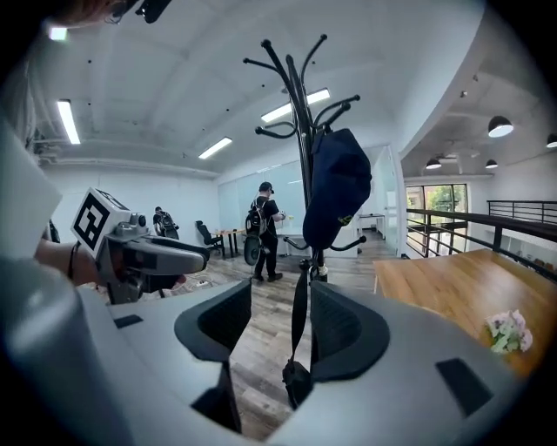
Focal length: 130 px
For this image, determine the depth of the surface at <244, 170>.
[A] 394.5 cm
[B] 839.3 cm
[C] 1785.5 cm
A
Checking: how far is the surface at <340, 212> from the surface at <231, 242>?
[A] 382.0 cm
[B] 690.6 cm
A
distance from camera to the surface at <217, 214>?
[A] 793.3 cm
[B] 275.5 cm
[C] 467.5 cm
C
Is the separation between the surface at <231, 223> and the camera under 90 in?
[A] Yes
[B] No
B
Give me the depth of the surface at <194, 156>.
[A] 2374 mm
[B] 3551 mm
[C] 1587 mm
B
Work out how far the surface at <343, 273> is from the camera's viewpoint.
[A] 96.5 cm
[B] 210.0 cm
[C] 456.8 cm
B
